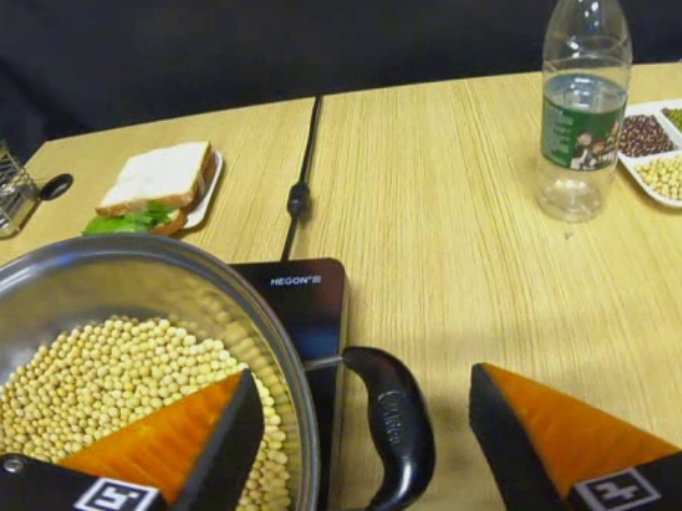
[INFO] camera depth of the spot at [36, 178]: 0.55 m.
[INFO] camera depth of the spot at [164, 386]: 0.25 m.
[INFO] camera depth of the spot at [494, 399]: 0.14 m.
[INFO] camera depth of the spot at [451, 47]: 0.54 m.
